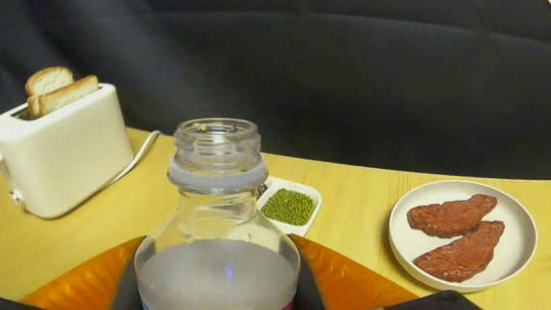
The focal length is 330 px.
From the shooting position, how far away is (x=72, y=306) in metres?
0.080

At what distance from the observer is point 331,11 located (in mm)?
481

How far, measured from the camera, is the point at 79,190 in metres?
0.427

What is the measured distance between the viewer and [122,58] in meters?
0.644

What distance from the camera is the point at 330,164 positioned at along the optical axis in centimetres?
52.2

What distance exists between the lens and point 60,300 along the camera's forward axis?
8.1cm

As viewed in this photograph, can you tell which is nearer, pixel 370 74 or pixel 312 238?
pixel 312 238

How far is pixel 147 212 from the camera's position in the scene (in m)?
0.427

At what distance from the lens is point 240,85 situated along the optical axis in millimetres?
608

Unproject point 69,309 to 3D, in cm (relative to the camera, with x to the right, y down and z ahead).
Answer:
(-6.1, 6.1, 7.8)

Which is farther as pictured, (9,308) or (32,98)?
(32,98)

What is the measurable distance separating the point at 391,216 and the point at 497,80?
348 mm

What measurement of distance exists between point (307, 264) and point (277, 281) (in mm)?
25

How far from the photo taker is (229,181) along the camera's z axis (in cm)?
10.0

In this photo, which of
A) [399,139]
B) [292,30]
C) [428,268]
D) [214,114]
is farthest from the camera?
[214,114]

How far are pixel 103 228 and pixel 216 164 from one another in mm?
382

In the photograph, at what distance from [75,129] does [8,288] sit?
10.94 inches

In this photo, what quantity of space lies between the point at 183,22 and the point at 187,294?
599 mm

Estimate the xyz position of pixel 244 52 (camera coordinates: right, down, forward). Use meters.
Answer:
(-0.053, -0.215, 0.566)

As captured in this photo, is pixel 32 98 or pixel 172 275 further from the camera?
pixel 32 98

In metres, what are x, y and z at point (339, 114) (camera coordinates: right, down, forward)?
(0.118, -0.081, 0.585)

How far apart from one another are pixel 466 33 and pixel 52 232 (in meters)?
0.728

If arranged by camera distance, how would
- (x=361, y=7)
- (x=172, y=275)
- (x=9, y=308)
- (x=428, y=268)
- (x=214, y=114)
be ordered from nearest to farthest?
(x=9, y=308), (x=172, y=275), (x=428, y=268), (x=361, y=7), (x=214, y=114)
